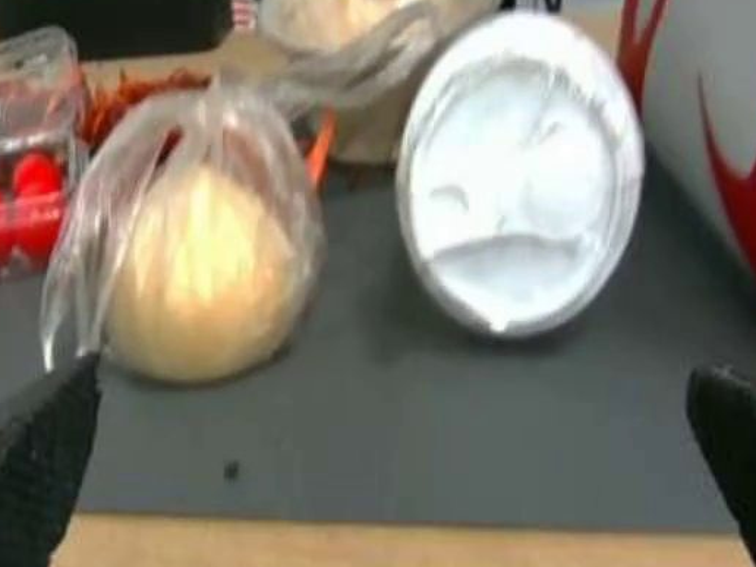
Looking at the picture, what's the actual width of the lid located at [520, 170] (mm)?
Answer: 84 millimetres
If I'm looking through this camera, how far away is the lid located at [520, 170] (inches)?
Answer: 9.8 inches
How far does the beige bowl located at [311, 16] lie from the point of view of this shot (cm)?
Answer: 49.0 centimetres
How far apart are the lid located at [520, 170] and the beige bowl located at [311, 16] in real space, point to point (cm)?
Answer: 28.4 centimetres
